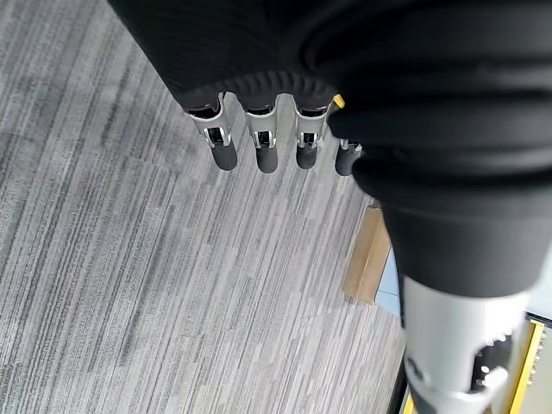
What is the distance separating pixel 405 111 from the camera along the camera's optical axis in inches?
1.99

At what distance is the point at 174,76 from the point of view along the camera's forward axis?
86 millimetres

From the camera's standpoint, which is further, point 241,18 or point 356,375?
point 356,375

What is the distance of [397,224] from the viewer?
6.4cm

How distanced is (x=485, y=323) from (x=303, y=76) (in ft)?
0.245

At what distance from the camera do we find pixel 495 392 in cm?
6.8

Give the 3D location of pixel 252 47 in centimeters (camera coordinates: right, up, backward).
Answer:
(-0.8, 4.5, -7.0)

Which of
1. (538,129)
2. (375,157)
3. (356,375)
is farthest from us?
(356,375)

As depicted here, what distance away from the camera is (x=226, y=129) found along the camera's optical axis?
14.8 cm

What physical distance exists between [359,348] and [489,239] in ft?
3.719

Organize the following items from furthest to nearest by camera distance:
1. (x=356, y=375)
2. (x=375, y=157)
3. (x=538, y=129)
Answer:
(x=356, y=375) > (x=375, y=157) > (x=538, y=129)

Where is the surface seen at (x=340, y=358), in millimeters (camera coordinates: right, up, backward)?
(206, -482, -960)

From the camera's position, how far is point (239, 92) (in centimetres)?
9.3

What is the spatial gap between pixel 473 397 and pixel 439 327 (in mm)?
21

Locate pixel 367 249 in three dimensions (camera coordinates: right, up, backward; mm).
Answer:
(288, -91, -905)

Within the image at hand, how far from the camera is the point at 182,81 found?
8.7 cm

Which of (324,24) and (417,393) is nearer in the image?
(324,24)

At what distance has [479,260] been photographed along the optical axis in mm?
54

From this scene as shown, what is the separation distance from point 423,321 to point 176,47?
0.313 feet

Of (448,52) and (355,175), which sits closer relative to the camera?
(448,52)

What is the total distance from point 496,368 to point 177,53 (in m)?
0.114

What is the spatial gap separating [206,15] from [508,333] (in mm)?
99

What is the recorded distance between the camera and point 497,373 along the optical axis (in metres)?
0.065
